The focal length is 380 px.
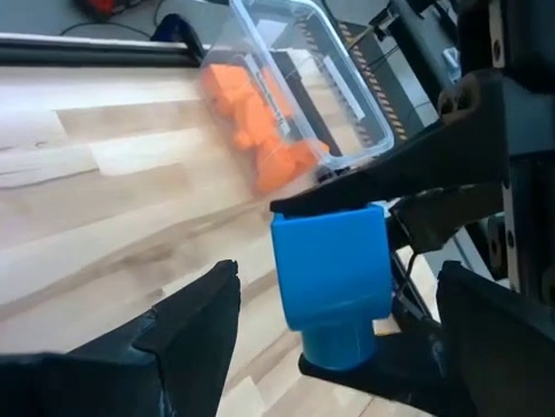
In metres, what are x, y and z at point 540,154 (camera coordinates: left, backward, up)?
(-0.074, -0.100, 0.015)

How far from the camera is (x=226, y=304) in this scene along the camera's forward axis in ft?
0.296

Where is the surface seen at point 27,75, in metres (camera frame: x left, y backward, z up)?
(0.262, -0.412, 0.139)

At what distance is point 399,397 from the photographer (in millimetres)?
124

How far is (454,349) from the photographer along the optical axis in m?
0.090

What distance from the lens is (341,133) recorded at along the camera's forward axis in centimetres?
60.1

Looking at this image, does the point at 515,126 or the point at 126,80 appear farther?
the point at 126,80

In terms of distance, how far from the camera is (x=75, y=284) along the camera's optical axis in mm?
358

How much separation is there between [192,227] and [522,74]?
1.315 feet

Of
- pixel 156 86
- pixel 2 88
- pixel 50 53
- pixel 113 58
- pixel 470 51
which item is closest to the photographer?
pixel 470 51

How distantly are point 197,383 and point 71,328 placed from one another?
0.321 meters

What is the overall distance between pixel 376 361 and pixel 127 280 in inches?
12.41

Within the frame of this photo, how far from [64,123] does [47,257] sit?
149 millimetres

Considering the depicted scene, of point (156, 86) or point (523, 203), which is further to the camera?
point (156, 86)

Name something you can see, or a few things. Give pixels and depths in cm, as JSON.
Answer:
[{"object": "blue block", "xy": [330, 280], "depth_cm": 10.1}]

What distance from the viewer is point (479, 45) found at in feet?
0.428

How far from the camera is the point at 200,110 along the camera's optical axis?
53.8cm

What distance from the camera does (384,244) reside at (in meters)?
0.101
